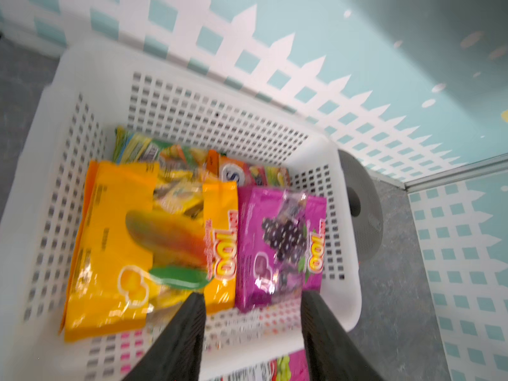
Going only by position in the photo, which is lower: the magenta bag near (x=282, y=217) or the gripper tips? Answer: The gripper tips
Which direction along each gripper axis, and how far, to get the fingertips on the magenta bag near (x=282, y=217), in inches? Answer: Right by 1.6 in / down by 2.8 in / forward by 6.5 in
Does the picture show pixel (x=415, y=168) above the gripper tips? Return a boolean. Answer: True
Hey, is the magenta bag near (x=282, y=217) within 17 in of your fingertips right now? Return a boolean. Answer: True
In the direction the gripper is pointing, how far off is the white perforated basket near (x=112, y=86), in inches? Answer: 7.0 in
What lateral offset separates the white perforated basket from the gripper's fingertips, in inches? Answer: Left by 5.6 in
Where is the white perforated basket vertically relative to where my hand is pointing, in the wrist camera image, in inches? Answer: Up by 2.9 in
